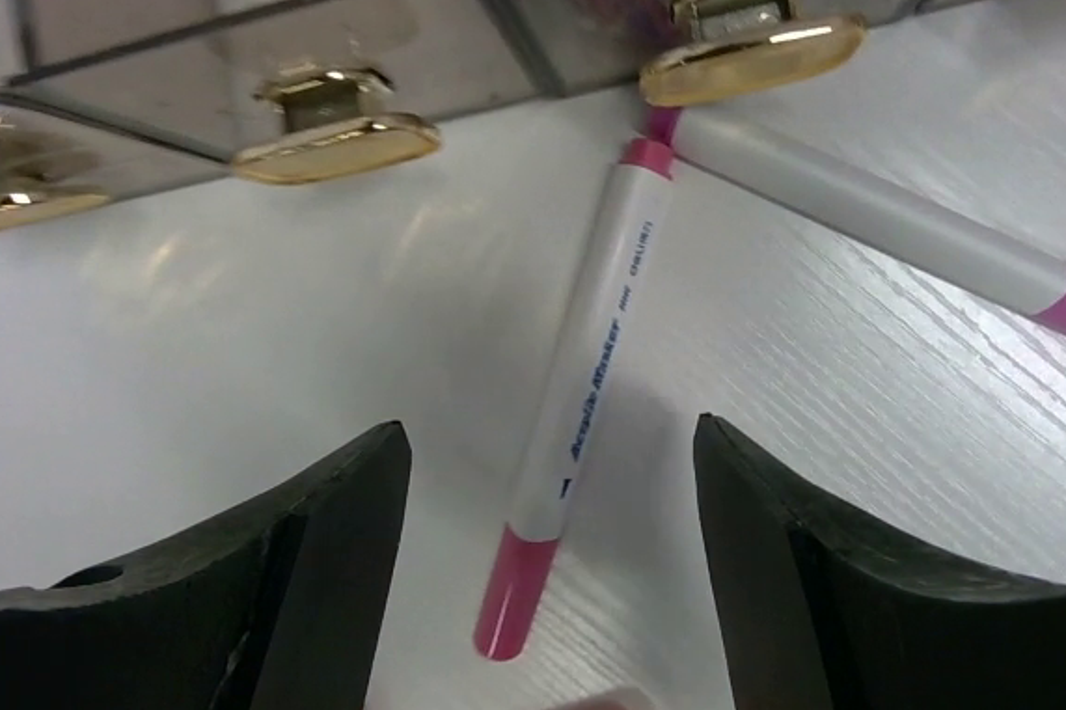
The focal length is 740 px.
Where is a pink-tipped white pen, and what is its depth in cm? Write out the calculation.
Pixel: (636, 198)
Edges: (489, 656), (655, 141)
Span in the image = √((655 - 489)² + (656 - 141)²) = 541 px
Real span ≈ 12.5 cm
Distance = focal length × real span / span in the image = 740 × 12.5 / 541 = 17.1 cm
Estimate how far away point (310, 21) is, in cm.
11.7
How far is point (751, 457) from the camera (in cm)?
11.8
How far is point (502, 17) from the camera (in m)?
0.128
